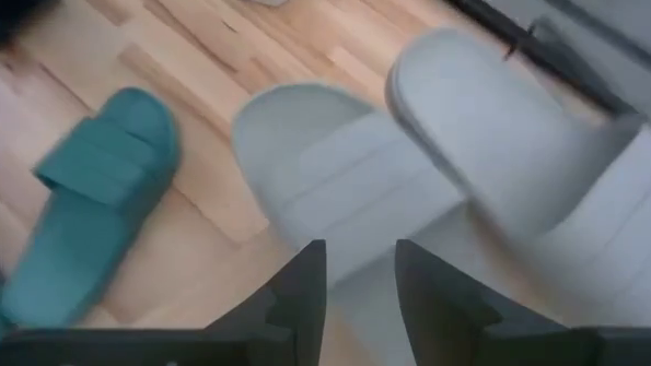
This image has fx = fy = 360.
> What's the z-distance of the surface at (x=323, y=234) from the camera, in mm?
188mm
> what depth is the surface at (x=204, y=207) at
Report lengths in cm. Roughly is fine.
39cm
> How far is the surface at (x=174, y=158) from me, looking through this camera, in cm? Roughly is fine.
39cm
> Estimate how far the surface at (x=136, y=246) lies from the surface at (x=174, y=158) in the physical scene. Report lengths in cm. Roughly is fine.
10cm
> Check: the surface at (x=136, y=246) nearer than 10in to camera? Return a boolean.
false
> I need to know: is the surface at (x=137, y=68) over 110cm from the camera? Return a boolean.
false
